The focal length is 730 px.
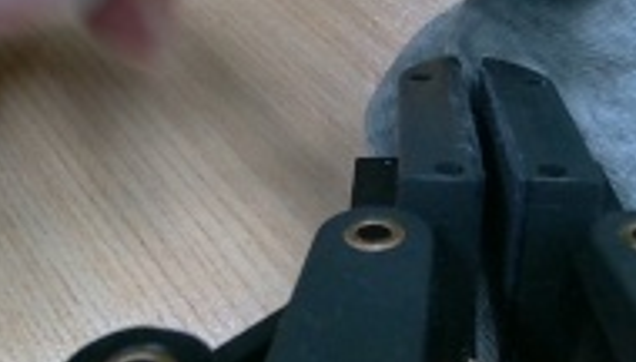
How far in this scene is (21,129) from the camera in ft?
0.48

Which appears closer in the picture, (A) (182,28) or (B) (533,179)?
(B) (533,179)

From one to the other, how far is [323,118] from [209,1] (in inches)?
1.57

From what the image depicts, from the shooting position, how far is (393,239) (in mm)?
70

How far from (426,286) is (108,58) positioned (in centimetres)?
10.5

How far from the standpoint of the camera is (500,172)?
0.261 feet

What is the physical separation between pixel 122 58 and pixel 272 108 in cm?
3.5

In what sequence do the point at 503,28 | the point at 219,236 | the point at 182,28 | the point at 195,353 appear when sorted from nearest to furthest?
the point at 195,353, the point at 503,28, the point at 219,236, the point at 182,28

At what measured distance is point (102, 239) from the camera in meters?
0.13

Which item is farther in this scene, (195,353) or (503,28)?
(503,28)

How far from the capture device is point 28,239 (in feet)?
0.44

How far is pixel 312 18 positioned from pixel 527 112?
0.07m

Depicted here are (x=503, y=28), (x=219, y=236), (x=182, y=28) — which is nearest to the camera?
(x=503, y=28)

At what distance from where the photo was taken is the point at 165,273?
124 millimetres

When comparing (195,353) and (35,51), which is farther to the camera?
(35,51)

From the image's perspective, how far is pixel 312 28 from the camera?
0.14 m

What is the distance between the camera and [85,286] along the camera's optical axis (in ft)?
0.41

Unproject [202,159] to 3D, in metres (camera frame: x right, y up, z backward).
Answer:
(-0.020, 0.004, -0.133)

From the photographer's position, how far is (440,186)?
7.5cm

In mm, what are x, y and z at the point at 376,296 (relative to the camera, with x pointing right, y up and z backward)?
(5, -10, -63)

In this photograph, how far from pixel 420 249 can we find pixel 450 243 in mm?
10

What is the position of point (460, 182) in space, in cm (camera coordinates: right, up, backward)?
(1.5, 0.0, -7.4)
